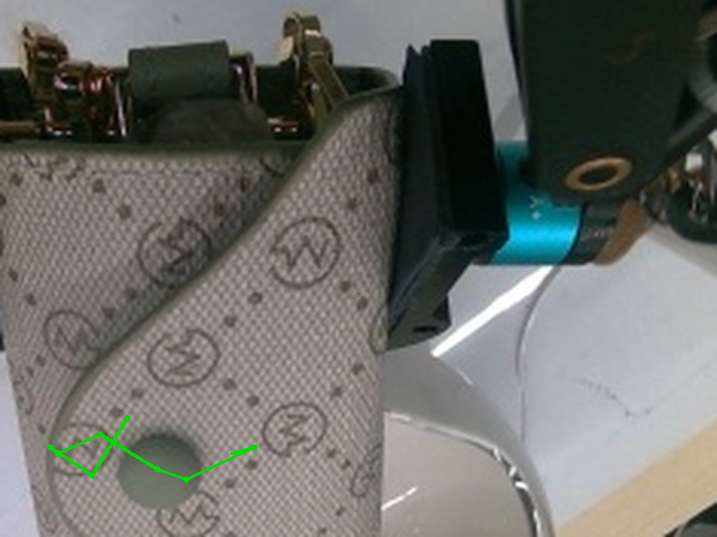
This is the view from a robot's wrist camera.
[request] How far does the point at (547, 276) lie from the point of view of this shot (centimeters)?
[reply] 25.8 cm
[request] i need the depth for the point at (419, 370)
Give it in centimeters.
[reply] 20.0 cm
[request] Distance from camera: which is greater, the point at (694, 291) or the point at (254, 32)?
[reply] The point at (694, 291)
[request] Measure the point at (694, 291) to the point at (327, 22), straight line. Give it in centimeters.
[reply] 18.3 cm
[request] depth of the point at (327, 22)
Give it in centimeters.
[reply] 21.3 cm
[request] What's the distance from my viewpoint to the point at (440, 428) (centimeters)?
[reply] 17.2 cm
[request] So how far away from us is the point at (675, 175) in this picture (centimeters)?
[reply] 17.3 cm
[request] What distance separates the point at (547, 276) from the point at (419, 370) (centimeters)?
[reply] 8.1 cm
